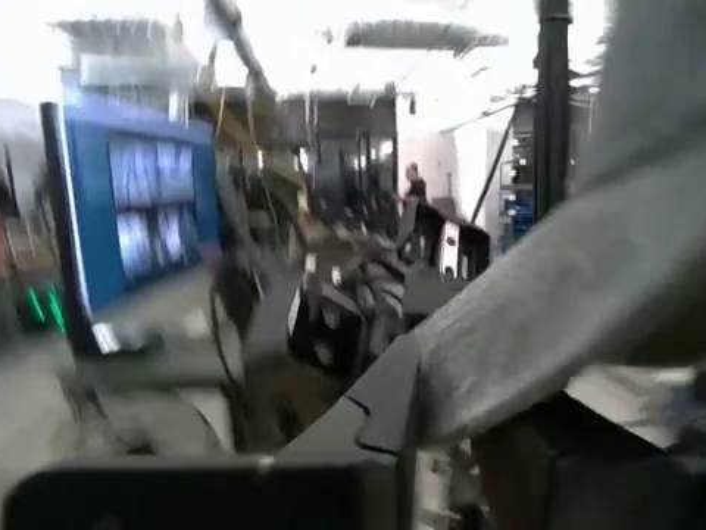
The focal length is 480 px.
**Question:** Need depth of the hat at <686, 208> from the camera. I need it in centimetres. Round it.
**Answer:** Maybe 7 centimetres.

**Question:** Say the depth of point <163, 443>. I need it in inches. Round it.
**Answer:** Roughly 75 inches from the viewpoint.

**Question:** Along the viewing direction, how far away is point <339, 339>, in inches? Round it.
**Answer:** Estimated at 9 inches.

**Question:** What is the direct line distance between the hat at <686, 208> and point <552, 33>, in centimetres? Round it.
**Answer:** 53 centimetres

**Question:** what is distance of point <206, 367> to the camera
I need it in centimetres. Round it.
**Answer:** The depth is 104 centimetres.

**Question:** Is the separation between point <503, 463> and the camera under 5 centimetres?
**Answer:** No

